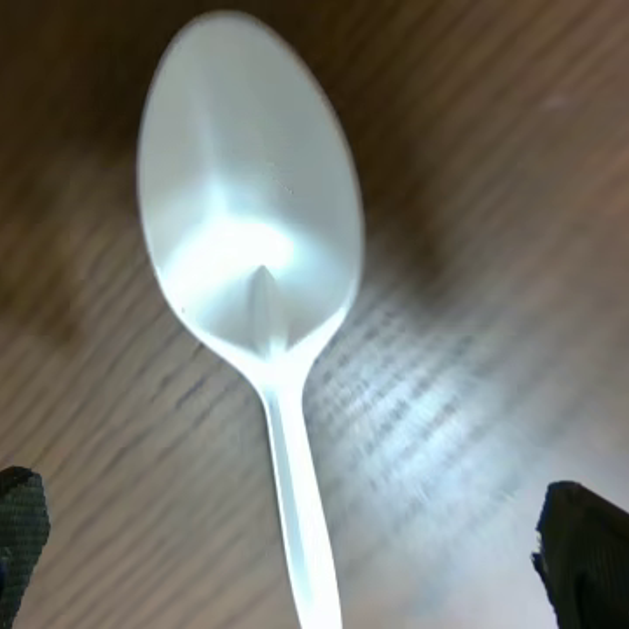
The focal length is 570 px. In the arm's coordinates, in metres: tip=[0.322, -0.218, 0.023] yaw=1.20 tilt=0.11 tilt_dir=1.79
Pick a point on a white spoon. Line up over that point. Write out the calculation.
White spoon: pixel (248, 189)
Where the gripper would land: (275, 422)
Offset right in the image ~ -0.005 m
Offset up in the image ~ 0.051 m
Image right, in the arm's axes = (cos(yaw), sin(yaw)) = (cos(1.20), sin(1.20)) = (0.362, 0.932)
Image up, in the arm's axes = (-sin(yaw), cos(yaw)) = (-0.932, 0.362)
Move = offset right * image right + offset up * image up = -0.005 * (0.362, 0.932) + 0.051 * (-0.932, 0.362) = (-0.049, 0.014) m
New position = tip + move = (0.322, -0.218) + (-0.049, 0.014) = (0.273, -0.204) m
Length of the move = sqrt((-0.049)**2 + 0.014**2) = 0.051 m
Lined up already (within 0.02 m)? 0.051 >= 0.02, so no
